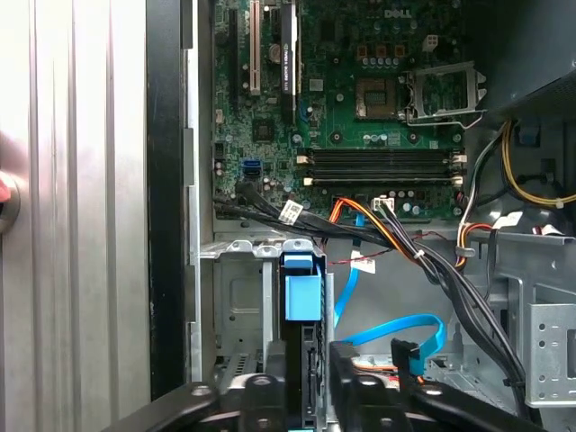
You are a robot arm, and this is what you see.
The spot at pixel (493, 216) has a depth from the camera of 36.0 cm.
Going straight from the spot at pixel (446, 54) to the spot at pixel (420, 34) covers 3.2 cm.
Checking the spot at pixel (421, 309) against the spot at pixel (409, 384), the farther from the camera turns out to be the spot at pixel (421, 309).
